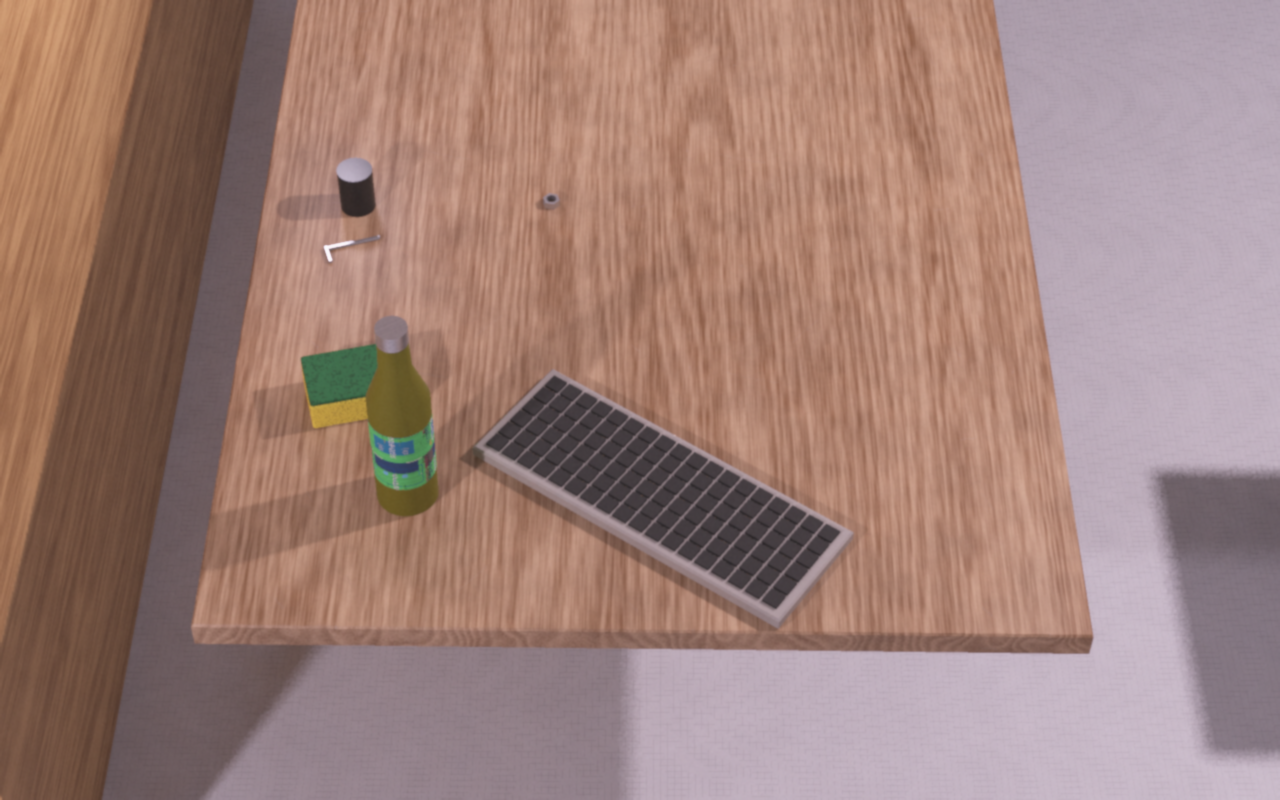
### Distance from camera to pixel <511, 522>: does it exceed 1 metre? Reply YES or NO.
YES

### Is the hex key at <346, 245> more remote from the camera than pixel <921, 752>? Reply YES or NO.
NO

### Length of the straight line joining pixel <511, 522> and pixel <399, 205>? No need to be exact.
0.5 metres

### I need the actual distance from the cylinder at <356, 187> to the keyboard at <665, 497>, not the on-screen one. No need to be exact.
0.5 metres

### How far does the bottle at <400, 425> lie from the point of view of this shot? No need to be exact.
2.1 metres

